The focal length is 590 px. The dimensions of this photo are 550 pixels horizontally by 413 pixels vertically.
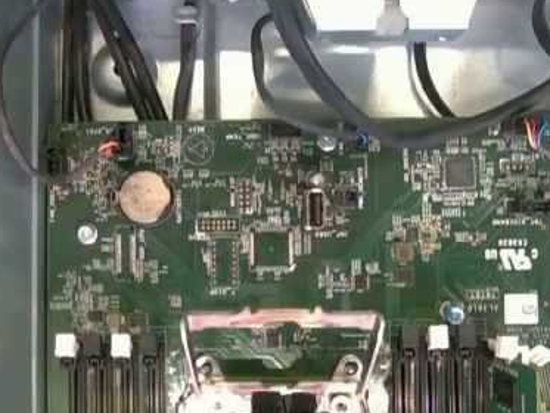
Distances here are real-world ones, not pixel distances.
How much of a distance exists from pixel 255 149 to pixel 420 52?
0.078m

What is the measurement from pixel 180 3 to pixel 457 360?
0.181 m

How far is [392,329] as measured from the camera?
0.752ft

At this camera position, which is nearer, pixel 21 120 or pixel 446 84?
pixel 21 120

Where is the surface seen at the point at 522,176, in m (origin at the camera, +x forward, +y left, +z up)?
(0.232, -0.096, 0.012)

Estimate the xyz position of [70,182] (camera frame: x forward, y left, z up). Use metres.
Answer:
(0.214, 0.076, 0.009)

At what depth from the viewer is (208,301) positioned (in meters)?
0.228

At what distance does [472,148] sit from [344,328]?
0.283ft

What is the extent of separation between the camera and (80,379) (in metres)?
0.221

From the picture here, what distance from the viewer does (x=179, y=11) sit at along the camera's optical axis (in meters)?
0.240

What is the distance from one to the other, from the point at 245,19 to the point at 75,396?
0.542ft

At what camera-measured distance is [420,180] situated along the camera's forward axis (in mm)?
231

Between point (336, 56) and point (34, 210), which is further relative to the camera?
point (336, 56)

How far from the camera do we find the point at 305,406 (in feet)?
0.497

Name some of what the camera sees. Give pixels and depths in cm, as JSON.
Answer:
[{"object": "cpu cover", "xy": [282, 319], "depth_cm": 22.9}]

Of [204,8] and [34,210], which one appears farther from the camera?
[204,8]

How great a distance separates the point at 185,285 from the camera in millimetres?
228

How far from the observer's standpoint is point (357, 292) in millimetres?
230
